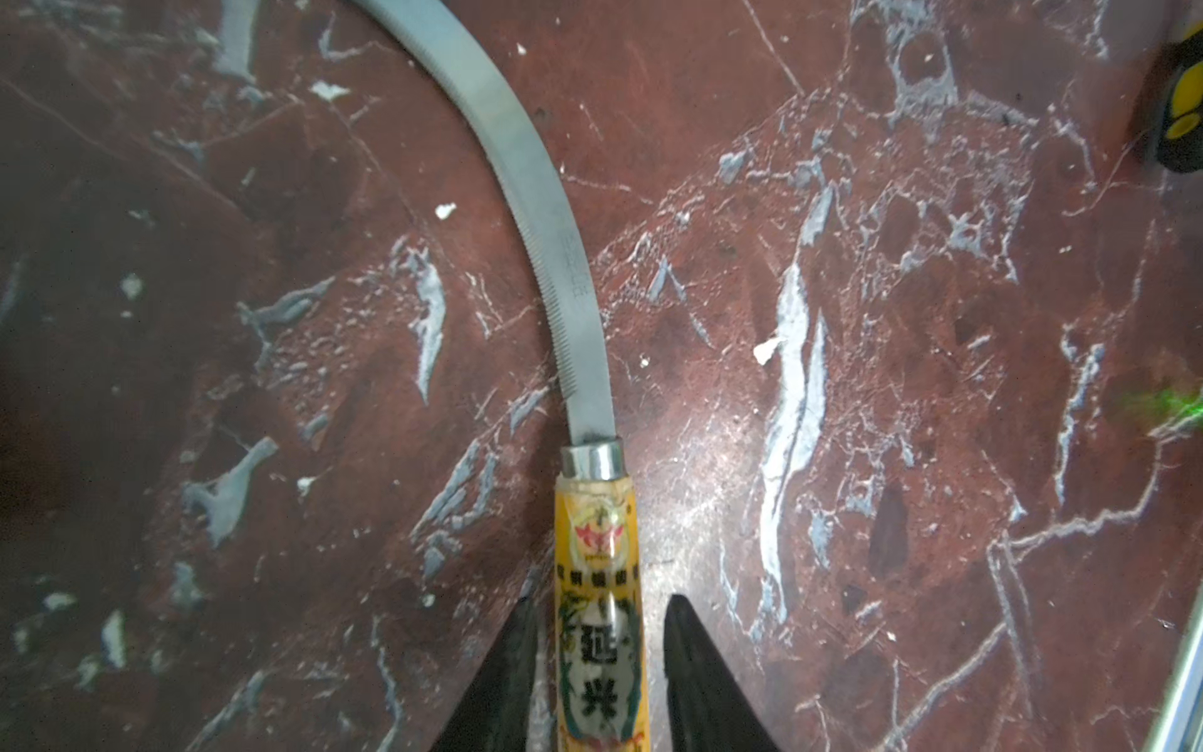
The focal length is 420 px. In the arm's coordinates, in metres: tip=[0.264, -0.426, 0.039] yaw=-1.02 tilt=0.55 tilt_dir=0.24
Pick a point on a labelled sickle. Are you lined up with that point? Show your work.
Labelled sickle: pixel (589, 404)
Spot straight below the gripper: (599, 611)
Offset right in the image ≈ 0.000 m
Offset up in the image ≈ 0.044 m
Image right, in the arm's axes = (cos(yaw), sin(yaw)) = (cos(-1.02), sin(-1.02)) = (0.523, -0.852)
Image up, in the arm's axes = (-sin(yaw), cos(yaw)) = (0.852, 0.523)
Move = offset right · image right + offset up · image up = 0.000 · (0.523, -0.852) + 0.044 · (0.852, 0.523) = (0.037, 0.023) m
Goal = tip + move = (0.264, -0.426) + (0.037, 0.023) = (0.301, -0.403) m
Distance to move = √(0.037² + 0.023²) = 0.044 m
Lined up (within 0.02 m)? 0.044 ≥ 0.02, so no
